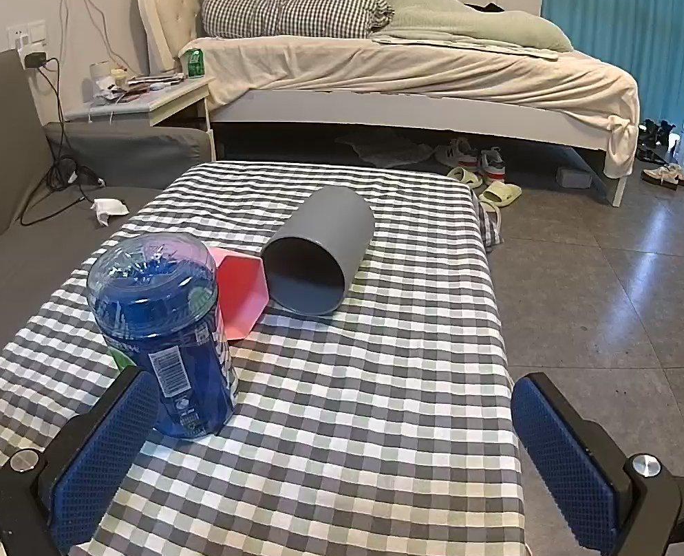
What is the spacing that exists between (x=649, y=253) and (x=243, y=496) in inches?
66.19

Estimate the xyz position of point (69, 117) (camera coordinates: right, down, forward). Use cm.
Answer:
(-94.0, -53.7, 116.2)

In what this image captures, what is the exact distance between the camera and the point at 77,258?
2.453 ft

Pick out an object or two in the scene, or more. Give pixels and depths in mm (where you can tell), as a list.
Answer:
- grey cup (321, 257)
- pink cup (241, 291): 309 mm
- blue cup (166, 338): 190 mm

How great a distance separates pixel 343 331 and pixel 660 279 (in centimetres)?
142.1

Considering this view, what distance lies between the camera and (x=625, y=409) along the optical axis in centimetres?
80.2

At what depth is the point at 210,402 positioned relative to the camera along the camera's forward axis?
0.745 feet

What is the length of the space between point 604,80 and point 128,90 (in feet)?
5.930

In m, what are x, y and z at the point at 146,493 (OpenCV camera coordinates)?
(-0.110, 0.125, 0.203)

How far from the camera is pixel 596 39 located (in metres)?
2.404

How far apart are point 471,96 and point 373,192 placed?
4.012ft

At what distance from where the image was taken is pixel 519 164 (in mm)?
1860

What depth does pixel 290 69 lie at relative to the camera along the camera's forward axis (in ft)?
5.115

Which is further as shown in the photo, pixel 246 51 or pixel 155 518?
pixel 246 51

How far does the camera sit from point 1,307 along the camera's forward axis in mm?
614

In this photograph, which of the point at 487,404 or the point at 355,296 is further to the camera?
the point at 355,296

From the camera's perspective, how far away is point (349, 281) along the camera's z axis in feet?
1.035

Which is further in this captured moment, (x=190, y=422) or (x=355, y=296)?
(x=355, y=296)
